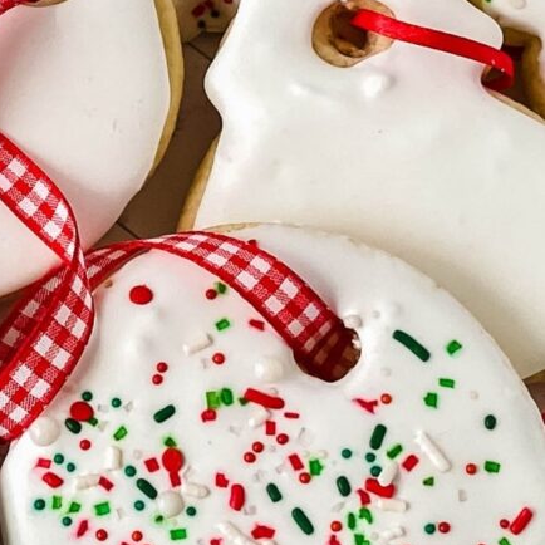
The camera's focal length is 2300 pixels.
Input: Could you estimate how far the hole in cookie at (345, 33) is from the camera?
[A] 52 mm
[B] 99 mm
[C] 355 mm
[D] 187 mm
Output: [C] 355 mm
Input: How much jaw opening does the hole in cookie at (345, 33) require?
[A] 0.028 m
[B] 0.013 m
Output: [B] 0.013 m
